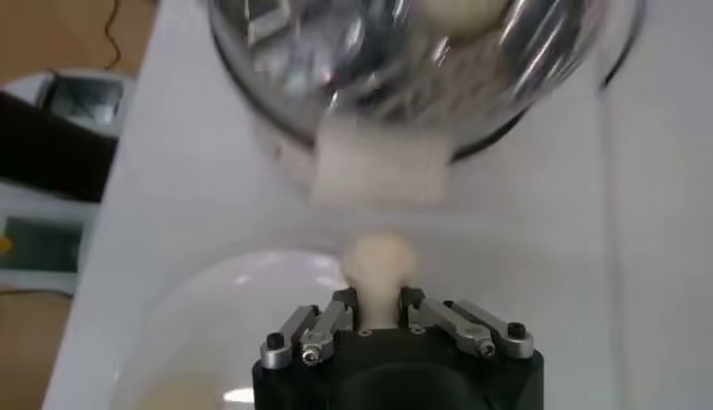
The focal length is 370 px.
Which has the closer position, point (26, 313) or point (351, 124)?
point (351, 124)

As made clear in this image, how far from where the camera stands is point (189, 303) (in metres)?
0.358

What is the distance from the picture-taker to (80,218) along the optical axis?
84.2cm

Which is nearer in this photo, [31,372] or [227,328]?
[227,328]

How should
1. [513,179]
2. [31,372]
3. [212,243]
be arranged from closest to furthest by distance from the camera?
[212,243]
[513,179]
[31,372]

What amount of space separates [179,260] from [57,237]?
67.1 cm

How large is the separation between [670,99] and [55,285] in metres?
1.220

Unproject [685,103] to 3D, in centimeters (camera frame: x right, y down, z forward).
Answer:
(47.5, -15.9, 52.9)

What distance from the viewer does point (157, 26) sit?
45.7 cm

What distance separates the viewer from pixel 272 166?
1.413ft

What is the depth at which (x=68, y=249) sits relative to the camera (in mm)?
835

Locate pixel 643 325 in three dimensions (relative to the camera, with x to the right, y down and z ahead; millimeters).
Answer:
(344, 138, 440)

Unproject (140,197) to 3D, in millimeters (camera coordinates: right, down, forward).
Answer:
(-240, -16, 401)

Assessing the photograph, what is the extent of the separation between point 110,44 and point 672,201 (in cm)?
156.5

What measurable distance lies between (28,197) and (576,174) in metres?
1.104

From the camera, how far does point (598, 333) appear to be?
0.433 m

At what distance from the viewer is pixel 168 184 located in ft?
1.340

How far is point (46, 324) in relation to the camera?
1003 millimetres

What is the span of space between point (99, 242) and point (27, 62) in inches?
49.02

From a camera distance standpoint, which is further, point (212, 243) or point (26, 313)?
point (26, 313)

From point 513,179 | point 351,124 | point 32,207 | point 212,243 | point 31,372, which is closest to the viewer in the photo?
point 351,124

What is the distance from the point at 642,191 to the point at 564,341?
0.235 metres

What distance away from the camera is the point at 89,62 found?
3.948 ft
